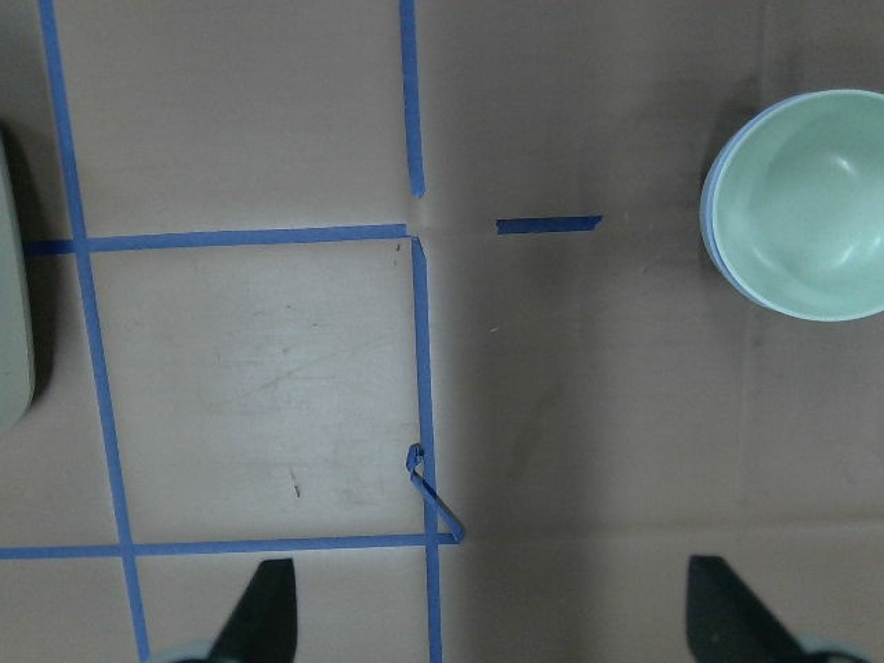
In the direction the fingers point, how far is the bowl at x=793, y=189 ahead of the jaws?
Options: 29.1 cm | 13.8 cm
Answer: 29.1 cm
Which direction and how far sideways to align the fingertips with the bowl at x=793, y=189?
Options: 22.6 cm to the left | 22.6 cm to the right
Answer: 22.6 cm to the right
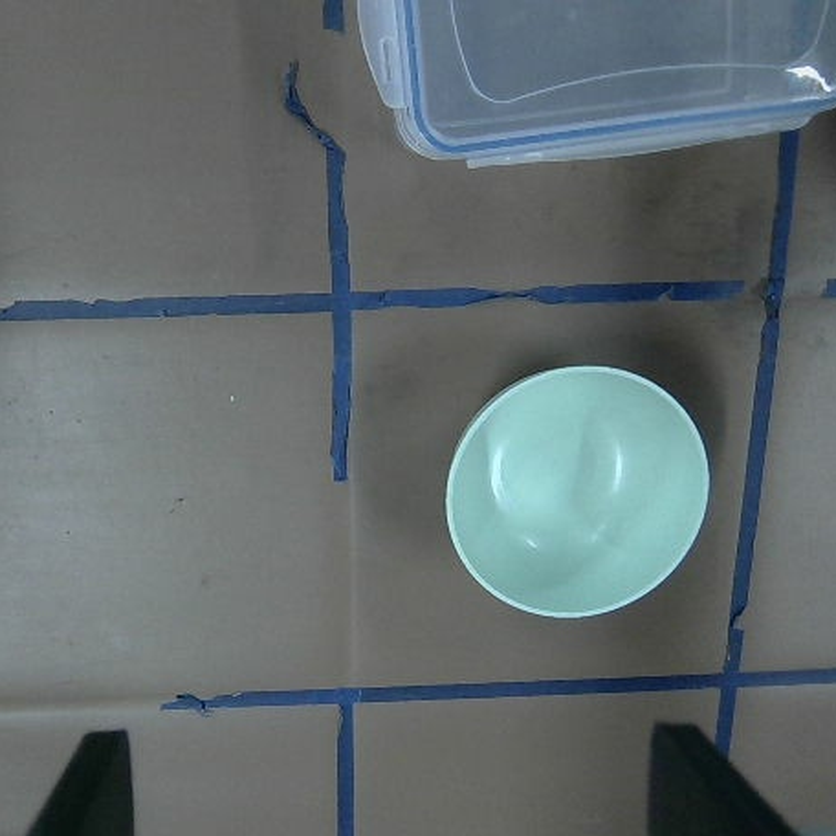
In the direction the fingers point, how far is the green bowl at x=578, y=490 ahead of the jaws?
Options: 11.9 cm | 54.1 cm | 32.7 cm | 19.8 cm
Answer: 32.7 cm
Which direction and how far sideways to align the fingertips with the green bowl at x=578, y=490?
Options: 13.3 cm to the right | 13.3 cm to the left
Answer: 13.3 cm to the right
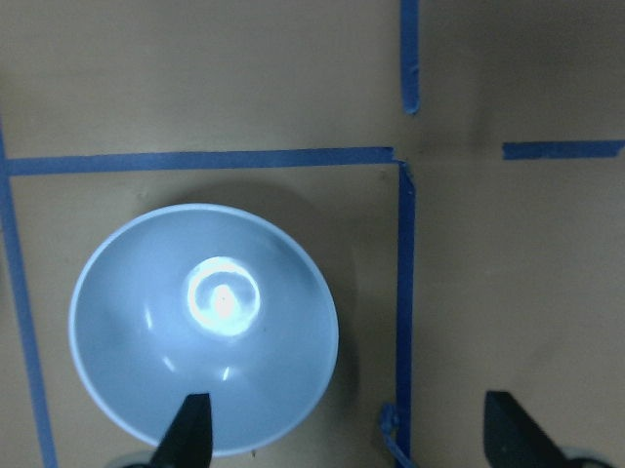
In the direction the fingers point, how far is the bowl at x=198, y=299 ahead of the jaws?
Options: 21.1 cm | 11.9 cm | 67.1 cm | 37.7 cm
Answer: 11.9 cm
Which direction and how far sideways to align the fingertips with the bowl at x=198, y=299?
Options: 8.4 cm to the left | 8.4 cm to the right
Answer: 8.4 cm to the left
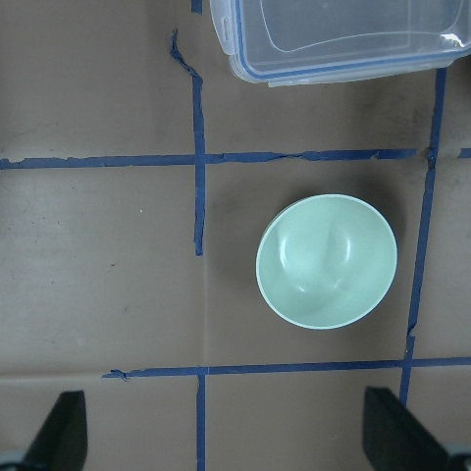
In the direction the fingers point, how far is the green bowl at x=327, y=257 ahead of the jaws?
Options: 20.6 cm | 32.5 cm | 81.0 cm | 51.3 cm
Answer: 32.5 cm
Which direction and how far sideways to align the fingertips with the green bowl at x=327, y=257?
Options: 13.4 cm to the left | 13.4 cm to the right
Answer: 13.4 cm to the right
